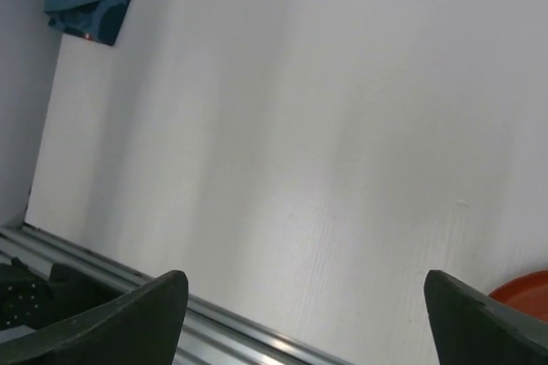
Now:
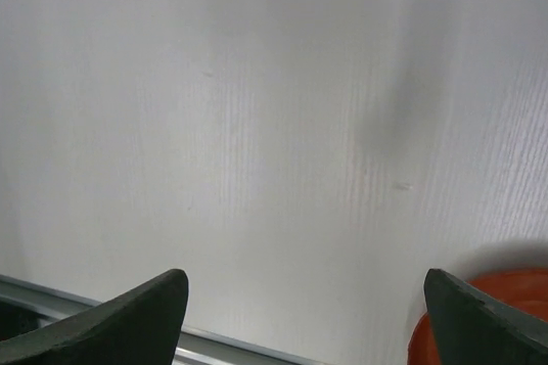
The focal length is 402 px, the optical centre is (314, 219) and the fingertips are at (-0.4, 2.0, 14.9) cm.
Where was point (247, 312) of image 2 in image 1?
[313, 310]
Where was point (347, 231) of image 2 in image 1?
[413, 239]
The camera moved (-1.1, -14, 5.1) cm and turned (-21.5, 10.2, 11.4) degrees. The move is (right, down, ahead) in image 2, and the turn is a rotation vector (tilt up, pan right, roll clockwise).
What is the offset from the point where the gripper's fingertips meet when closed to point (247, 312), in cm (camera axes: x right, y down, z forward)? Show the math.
In image 1: (313, 310)
Lens distortion: small
Without the rotation = (313, 310) rotated by (21.5, -10.2, -11.4) degrees = (244, 164)
Parallax in y = 164 − 312 = -148 px
Pixels from centre = 164 − 219 = -55 px
Depth = (focal length × move down − pixels from centre × move ahead) ÷ parallax = (402 × (-14) − (-55) × 5.1) ÷ (-148) = (-5628 − (-280.5)) ÷ (-148) = -5347.5 ÷ (-148) = 36.1 cm
Right of the camera = (x − centre x) × depth ÷ focal length = (247 − 314) × 36.1 ÷ 402 = -6.0 cm
Down from the camera = (y − centre y) × depth ÷ focal length = (312 − 219) × 36.1 ÷ 402 = 8.4 cm
Offset = (right, down, depth) − fingertips = (-6.0, 8.4, 36.1) − (-0.4, 2.0, 14.9) = (-5.6, 6.4, 21.2) cm
Is that point where the fingertips would close? no
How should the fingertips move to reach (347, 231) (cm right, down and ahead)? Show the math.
In image 1: (413, 239)
Lens distortion: small
Without the rotation = (413, 239) rotated by (21.5, -10.2, -11.4) degrees = (329, 72)
Parallax in y = 72 − 231 = -159 px
Pixels from centre = 72 − 219 = -147 px
Depth = (focal length × move down − pixels from centre × move ahead) ÷ parallax = (402 × (-14) − (-147) × 5.1) ÷ (-159) = (-5628 − (-749.7)) ÷ (-159) = -4878.3 ÷ (-159) = 30.7 cm
Right of the camera = (x − centre x) × depth ÷ focal length = (347 − 314) × 30.7 ÷ 402 = 2.5 cm
Down from the camera = (y − centre y) × depth ÷ focal length = (231 − 219) × 30.7 ÷ 402 = 0.9 cm
Offset = (right, down, depth) − fingertips = (2.5, 0.9, 30.7) − (-0.4, 2.0, 14.9) = (2.9, -1.1, 15.8) cm
Is that point where the fingertips would close? no
